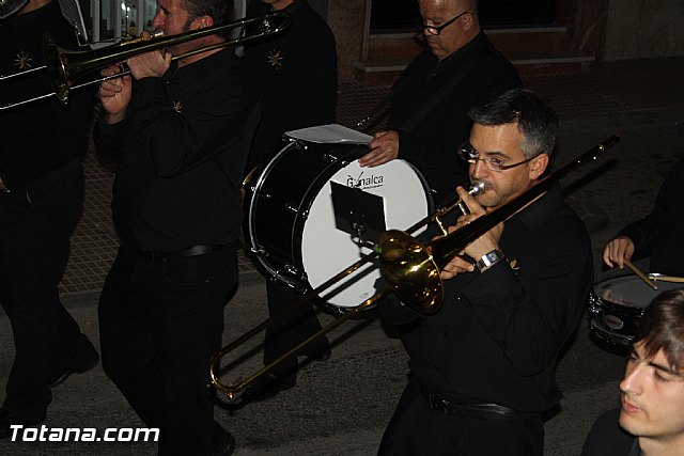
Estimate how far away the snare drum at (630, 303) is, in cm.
470.3
